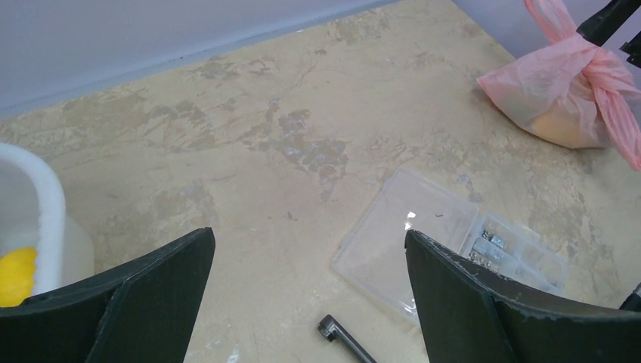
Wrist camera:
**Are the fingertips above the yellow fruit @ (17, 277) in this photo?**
yes

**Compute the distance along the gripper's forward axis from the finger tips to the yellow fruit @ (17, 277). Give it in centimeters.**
6.0

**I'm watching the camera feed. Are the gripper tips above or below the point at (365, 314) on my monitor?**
above

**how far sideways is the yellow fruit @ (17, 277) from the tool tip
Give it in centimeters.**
29.0 to the left

